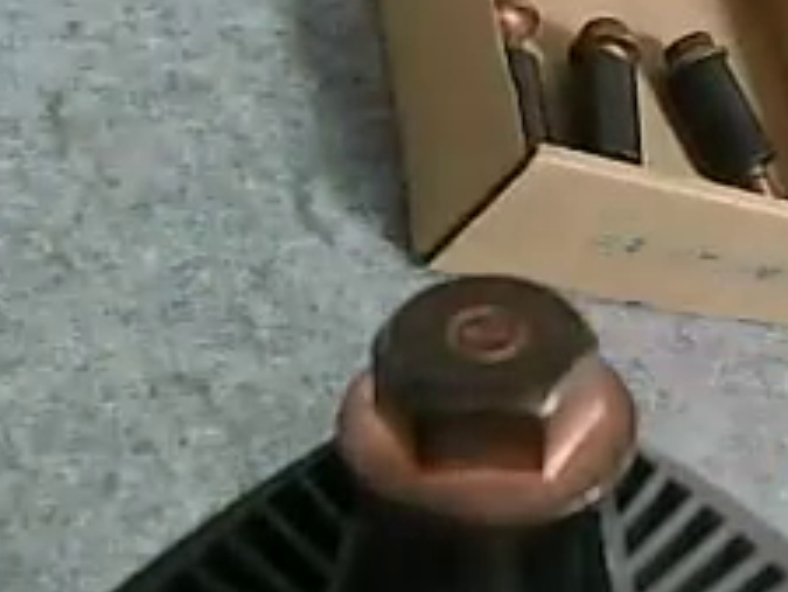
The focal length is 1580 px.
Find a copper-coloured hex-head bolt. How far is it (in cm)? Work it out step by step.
Position in the image: (485, 415)
Endpoints: (375, 348), (622, 471)
Size in the image = √((622 − 375)² + (471 − 348)²) = 276 px
Physical size ≈ 2.1 cm
Distance = focal length × physical size ÷ size in the image = 1580 × 2.1 ÷ 276 = 12.0 cm
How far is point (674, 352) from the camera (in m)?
0.414
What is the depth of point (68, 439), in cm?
30.8
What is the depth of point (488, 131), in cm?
36.5
